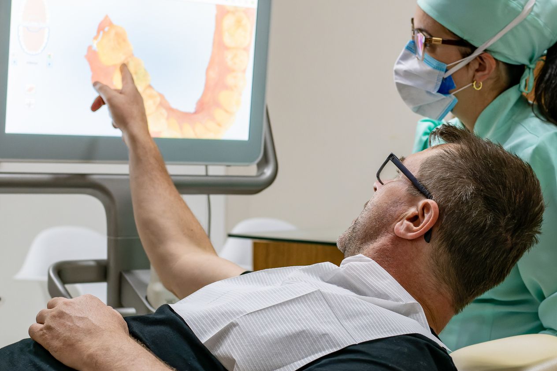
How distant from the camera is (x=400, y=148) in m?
3.94

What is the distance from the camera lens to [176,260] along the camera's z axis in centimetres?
136

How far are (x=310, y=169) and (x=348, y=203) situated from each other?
1.12 ft

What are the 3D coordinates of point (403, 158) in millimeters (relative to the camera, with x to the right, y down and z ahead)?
(201, -43, 1121)

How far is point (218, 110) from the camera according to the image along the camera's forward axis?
1565 mm

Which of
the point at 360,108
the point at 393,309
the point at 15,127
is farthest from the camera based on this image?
the point at 360,108

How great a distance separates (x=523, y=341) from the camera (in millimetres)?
952

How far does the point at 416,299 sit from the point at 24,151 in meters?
0.81

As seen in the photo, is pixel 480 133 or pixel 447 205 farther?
pixel 480 133

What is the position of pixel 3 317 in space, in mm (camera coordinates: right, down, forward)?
(-1294, 623, 3418)

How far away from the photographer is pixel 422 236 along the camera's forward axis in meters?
1.00

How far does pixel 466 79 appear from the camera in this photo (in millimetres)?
1440

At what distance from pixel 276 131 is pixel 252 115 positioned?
287cm

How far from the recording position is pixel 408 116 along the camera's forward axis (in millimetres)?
3920

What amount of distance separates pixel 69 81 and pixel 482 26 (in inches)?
32.4

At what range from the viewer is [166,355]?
918mm

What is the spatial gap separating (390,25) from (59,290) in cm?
302

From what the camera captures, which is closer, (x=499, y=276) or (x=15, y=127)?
(x=499, y=276)

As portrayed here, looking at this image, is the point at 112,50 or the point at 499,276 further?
the point at 112,50

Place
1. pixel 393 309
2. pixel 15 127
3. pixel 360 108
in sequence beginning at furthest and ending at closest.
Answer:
pixel 360 108 → pixel 15 127 → pixel 393 309

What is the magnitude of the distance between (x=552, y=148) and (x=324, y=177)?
304 centimetres

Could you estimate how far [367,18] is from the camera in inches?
161

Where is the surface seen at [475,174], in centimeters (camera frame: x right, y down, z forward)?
(29, -2, 101)
